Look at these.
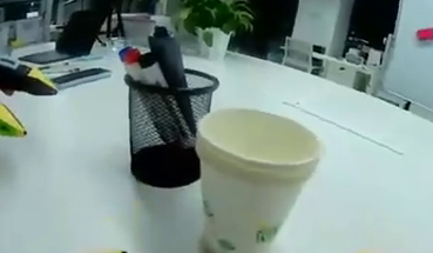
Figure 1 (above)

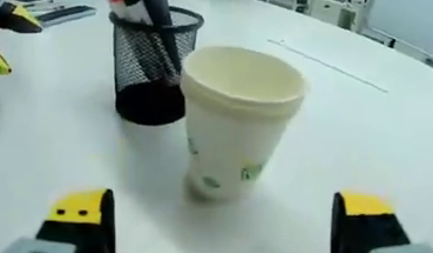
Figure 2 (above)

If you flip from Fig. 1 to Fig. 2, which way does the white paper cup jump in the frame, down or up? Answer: up
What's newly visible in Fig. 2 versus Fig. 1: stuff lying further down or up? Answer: down
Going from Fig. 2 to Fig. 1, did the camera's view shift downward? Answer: no
